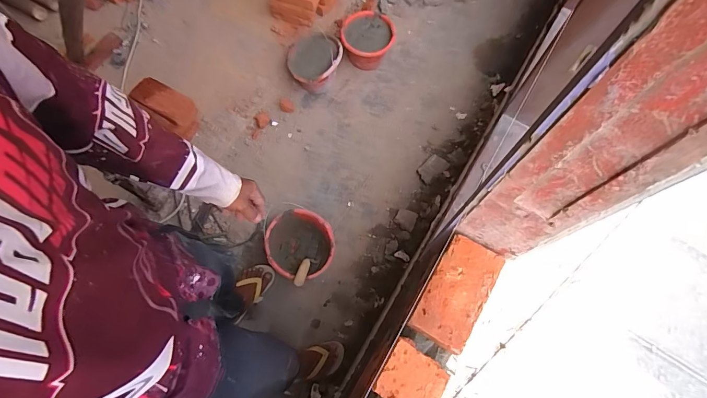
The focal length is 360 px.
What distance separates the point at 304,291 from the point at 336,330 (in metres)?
0.194

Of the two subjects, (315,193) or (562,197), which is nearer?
(562,197)

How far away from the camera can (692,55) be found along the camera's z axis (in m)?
0.249

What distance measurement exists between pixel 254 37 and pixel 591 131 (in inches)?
73.82

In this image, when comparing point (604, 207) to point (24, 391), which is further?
point (604, 207)

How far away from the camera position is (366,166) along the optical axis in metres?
1.609

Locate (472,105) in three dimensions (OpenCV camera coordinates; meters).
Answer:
(0.576, -0.452, 1.742)

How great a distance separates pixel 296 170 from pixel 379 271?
0.572 meters

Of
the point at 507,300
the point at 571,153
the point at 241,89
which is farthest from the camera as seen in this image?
the point at 507,300

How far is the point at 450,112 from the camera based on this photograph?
1.731 meters

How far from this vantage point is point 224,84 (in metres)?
1.758

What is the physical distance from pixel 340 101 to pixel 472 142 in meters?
0.647

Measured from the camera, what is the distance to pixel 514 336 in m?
2.219

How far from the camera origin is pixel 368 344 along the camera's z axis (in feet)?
3.453

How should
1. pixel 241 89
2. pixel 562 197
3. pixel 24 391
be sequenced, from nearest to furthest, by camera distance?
pixel 24 391
pixel 562 197
pixel 241 89

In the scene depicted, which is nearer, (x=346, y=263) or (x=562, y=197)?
(x=562, y=197)

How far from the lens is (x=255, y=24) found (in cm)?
193.6

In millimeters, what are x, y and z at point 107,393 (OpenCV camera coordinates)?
(-195, 154, 287)

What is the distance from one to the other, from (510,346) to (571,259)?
687mm

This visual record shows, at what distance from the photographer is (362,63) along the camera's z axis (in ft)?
5.938

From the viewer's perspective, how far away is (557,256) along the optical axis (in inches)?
91.62

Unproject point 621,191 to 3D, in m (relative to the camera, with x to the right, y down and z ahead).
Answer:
(0.283, -0.007, 0.381)

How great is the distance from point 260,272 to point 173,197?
1.524 feet
